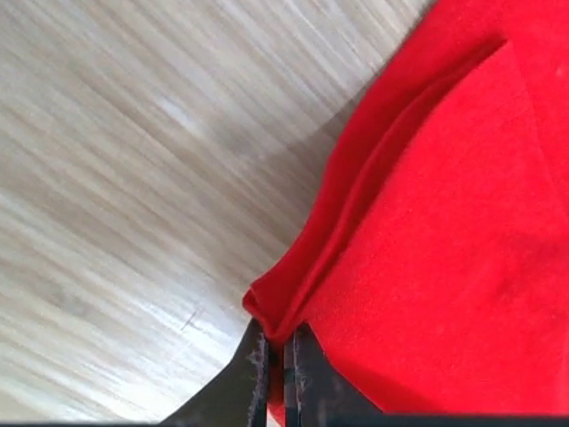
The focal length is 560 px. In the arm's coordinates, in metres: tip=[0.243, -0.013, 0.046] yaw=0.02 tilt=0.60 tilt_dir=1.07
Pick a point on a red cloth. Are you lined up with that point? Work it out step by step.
Red cloth: at (520, 245)
Spot straight below the gripper: (250, 287)
Gap right in the picture ≈ 0.104 m
Gap up in the picture ≈ 0.003 m
Picture right, in the arm's axes = (cos(yaw), sin(yaw)) = (cos(0.02), sin(0.02)) = (1.000, 0.020)
Picture up, in the arm's axes = (-sin(yaw), cos(yaw)) = (-0.020, 1.000)
Move = gap right × picture right + gap up × picture up = 0.104 × (1.000, 0.020) + 0.003 × (-0.020, 1.000) = (0.104, 0.005) m
New position = tip + move = (0.243, -0.013) + (0.104, 0.005) = (0.347, -0.008) m
Distance to move = √(0.104² + 0.005²) = 0.104 m
Lined up (within 0.02 m)? 0.104 ≥ 0.02, so no
